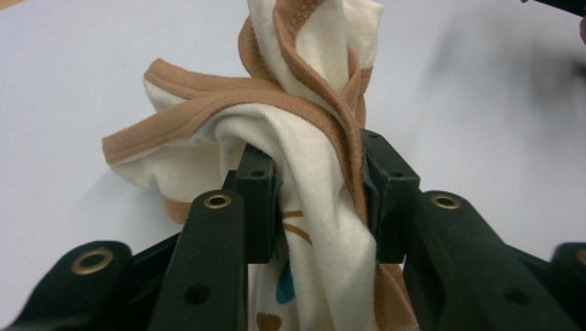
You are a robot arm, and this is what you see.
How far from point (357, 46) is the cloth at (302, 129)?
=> 5.0cm
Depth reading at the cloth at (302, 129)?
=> 9.0cm
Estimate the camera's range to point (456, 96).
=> 25.9cm
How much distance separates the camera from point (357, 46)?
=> 11.9cm
